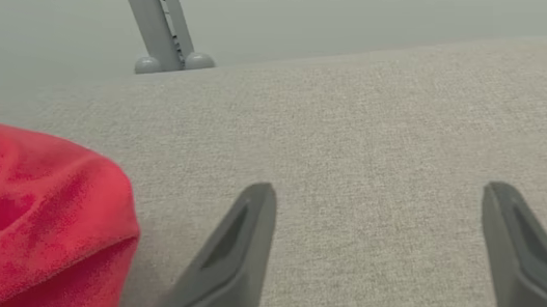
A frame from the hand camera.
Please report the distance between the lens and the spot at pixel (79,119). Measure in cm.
Roughly 37.3 cm.

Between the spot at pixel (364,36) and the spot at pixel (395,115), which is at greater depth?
The spot at pixel (364,36), I'd say.

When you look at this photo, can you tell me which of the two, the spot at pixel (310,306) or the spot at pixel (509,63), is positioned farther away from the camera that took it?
The spot at pixel (509,63), it's more distant.

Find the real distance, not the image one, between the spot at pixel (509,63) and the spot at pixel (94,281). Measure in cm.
31.7 cm

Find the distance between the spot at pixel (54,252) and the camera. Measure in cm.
15.8 cm.

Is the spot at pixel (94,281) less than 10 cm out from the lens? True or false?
false

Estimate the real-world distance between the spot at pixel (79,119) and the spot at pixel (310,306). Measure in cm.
That's roughly 23.5 cm.

